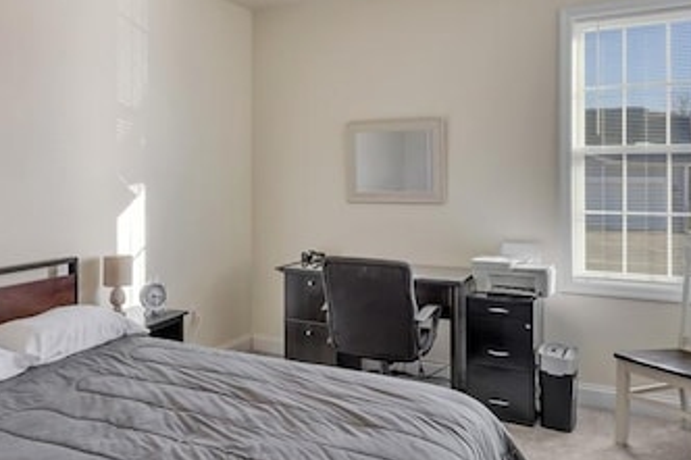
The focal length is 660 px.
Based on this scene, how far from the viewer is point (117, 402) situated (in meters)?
2.19

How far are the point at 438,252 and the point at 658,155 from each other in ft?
4.53

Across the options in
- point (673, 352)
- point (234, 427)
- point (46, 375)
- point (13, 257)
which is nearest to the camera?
point (234, 427)

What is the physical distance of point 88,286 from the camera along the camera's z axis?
3499 mm

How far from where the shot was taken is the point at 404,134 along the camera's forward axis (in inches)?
181

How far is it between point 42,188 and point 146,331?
89 centimetres

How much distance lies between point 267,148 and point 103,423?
3.26 metres

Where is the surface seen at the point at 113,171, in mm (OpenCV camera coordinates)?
(-1335, -333, 3639)

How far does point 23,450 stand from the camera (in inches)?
69.8

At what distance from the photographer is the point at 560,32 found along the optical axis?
418cm

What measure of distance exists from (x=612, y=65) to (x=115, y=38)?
291 cm

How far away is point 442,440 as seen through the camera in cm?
208

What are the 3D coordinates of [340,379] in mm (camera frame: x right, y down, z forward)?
(-34, 546, 2527)

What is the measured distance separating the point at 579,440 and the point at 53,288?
2.78 metres

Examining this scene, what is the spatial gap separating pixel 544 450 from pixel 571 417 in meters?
0.34

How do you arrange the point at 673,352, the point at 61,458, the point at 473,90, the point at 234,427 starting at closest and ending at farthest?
1. the point at 61,458
2. the point at 234,427
3. the point at 673,352
4. the point at 473,90

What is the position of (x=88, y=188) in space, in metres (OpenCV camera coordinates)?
(-1.41, -0.23, 3.46)

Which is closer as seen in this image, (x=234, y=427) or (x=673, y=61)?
(x=234, y=427)

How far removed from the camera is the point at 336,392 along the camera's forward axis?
239 cm

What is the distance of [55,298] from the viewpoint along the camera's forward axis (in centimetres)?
317

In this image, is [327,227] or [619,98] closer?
[619,98]

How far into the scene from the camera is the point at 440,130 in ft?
14.8

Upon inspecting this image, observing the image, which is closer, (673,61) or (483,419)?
(483,419)
